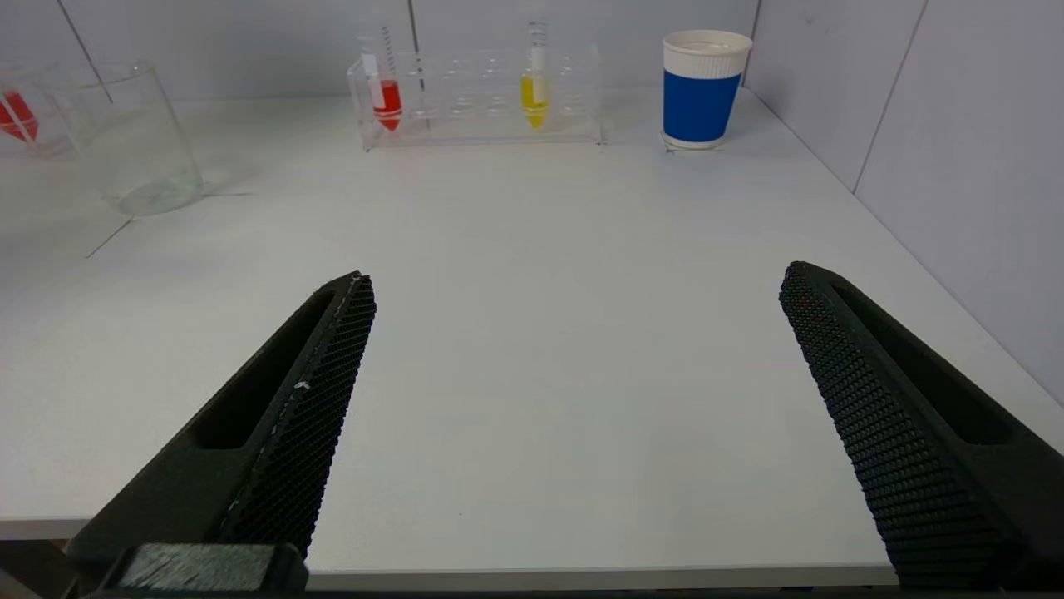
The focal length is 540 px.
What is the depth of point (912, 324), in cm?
31.6
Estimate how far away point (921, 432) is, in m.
0.08
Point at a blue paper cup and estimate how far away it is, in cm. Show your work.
Position in the image: (707, 52)
Endpoints: (664, 89), (737, 90)
Size in the image = √((737 - 664)² + (90 - 89)²) = 73 px
Actual size ≈ 6.3 cm
Depth = focal length · actual size / size in the image = 540 · 6.3 / 73 = 46.6 cm
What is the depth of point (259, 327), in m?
0.33
